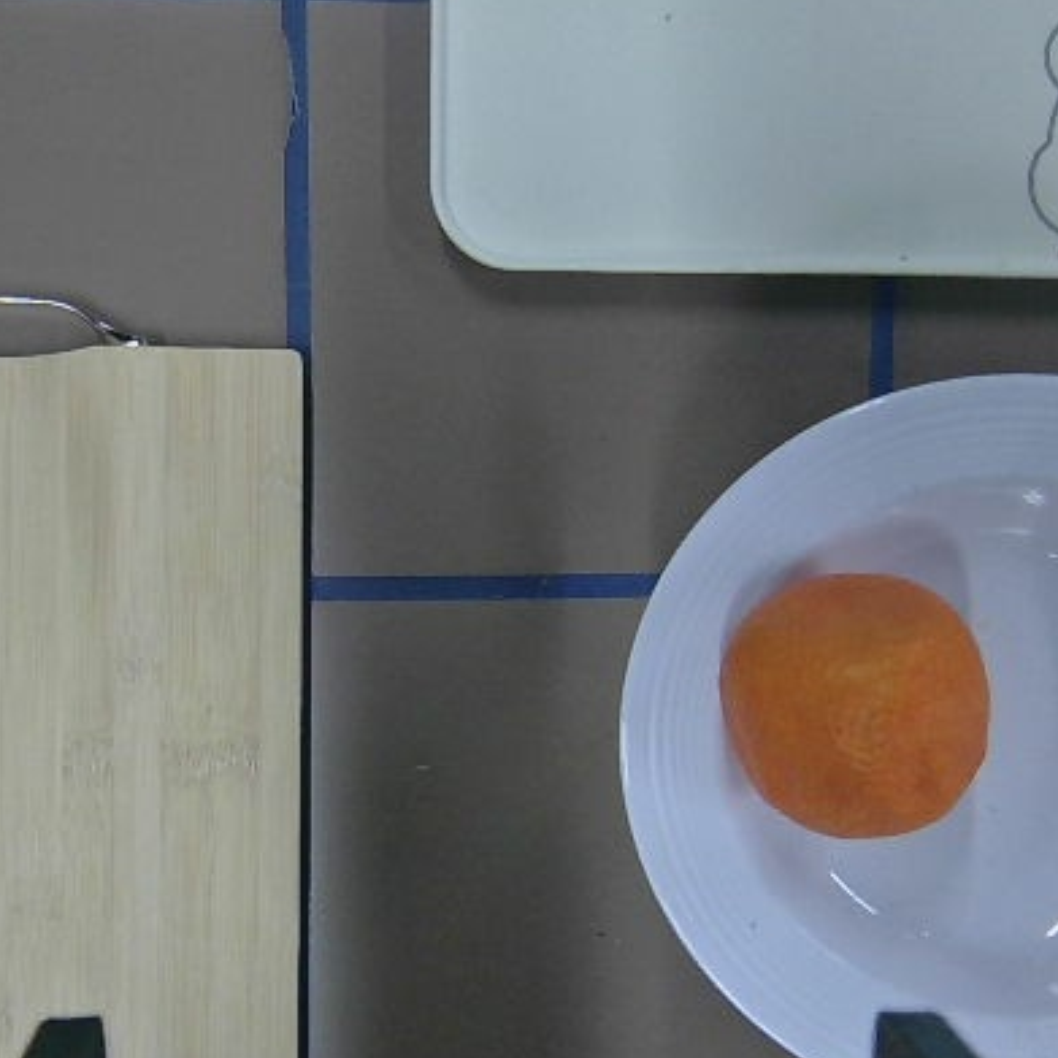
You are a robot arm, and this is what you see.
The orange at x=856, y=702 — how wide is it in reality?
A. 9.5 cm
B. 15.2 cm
A

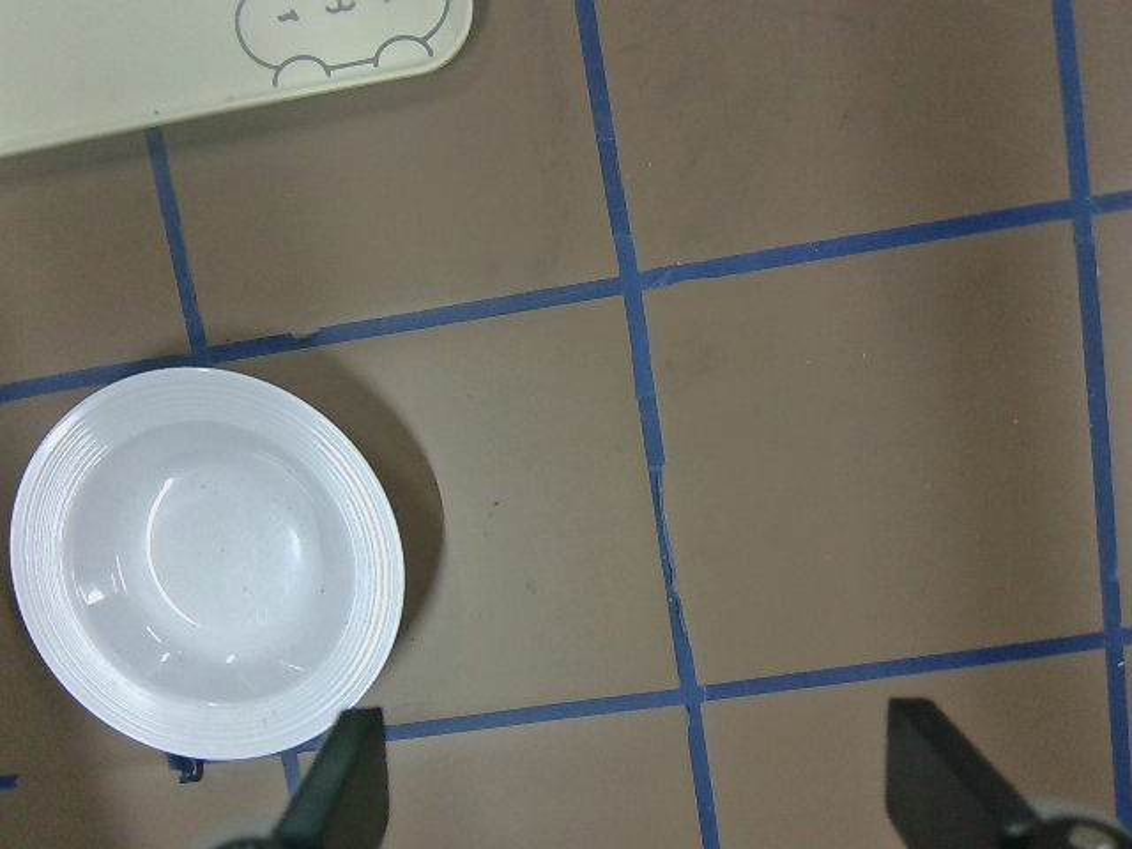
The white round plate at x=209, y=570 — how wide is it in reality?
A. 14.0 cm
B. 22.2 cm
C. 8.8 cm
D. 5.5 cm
B

